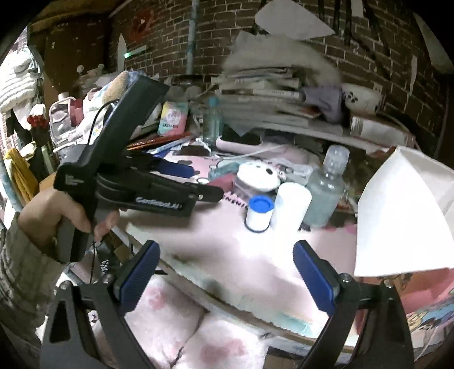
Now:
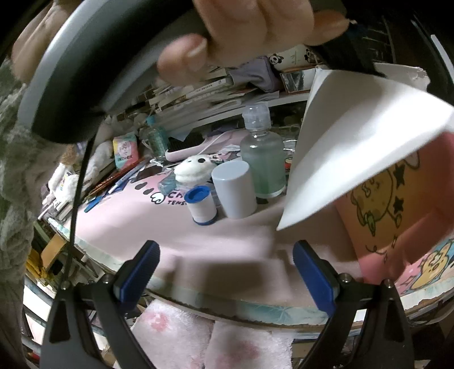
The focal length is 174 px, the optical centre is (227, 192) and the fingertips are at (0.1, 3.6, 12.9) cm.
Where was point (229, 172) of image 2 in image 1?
[295, 195]
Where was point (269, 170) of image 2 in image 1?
[326, 207]
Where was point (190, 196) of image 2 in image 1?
[253, 203]
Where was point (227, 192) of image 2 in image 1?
[286, 213]
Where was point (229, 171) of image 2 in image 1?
[294, 195]
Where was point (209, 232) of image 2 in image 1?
[254, 239]
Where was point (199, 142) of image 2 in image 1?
[255, 143]
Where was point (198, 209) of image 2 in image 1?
[257, 218]
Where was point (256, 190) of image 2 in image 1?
[306, 216]
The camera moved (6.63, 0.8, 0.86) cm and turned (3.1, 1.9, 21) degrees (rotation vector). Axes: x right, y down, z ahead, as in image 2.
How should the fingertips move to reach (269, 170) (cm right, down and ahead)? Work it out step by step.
In image 1: (326, 207)
Lens distortion: too large to triangulate
Depth ≈ 17.4 cm
Right of the camera = (x − centre x) × depth ÷ focal length = (269 − 227) × 17.4 ÷ 174 = 4.2 cm
Down from the camera = (y − centre y) × depth ÷ focal length = (170 − 192) × 17.4 ÷ 174 = -2.2 cm
From the fingertips = (right, down, depth) − fingertips = (4.2, -2.2, 17.4) − (0.1, 3.6, 12.9) = (4.1, -5.8, 4.5) cm
Between the fingers? no
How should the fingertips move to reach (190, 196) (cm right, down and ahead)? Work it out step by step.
In image 1: (253, 203)
Lens distortion: small
Without the rotation = (253, 203) rotated by (-3.1, -1.9, -21) degrees = (251, 203)
Disparity in x = 251 − 190 = 61 px
Pixels from centre = 251 − 227 = 24 px
Depth = (focal length × move right − pixels from centre × move ahead) ÷ disparity = (174 × 6.63 − 24 × 0.86) ÷ 61 = (1153.62 − 20.64) ÷ 61 = 1132.98 ÷ 61 = 18.6 cm
Right of the camera = (x − centre x) × depth ÷ focal length = (190 − 227) × 18.6 ÷ 174 = -4.0 cm
Down from the camera = (y − centre y) × depth ÷ focal length = (196 − 192) × 18.6 ÷ 174 = 0.4 cm
From the fingertips = (right, down, depth) − fingertips = (-4.0, 0.4, 18.6) − (0.1, 3.6, 12.9) = (-4.1, -3.2, 5.7) cm
Between the fingers? no
